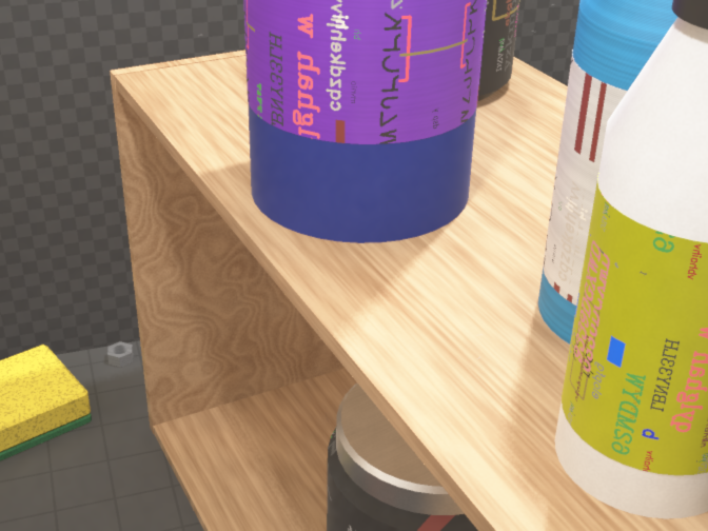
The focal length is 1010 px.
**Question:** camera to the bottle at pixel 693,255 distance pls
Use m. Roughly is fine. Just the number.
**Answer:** 0.22

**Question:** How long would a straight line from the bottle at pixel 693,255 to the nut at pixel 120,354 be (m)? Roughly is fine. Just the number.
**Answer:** 0.53

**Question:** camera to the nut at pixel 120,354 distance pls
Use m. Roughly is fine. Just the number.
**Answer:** 0.69

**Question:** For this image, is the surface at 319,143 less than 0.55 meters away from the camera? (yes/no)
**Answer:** Yes

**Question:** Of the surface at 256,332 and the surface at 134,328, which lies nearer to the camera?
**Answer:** surface at 256,332

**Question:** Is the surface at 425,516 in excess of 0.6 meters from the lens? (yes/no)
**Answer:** No

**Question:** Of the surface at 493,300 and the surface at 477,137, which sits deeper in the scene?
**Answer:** surface at 477,137

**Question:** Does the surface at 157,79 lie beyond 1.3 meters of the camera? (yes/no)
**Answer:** No

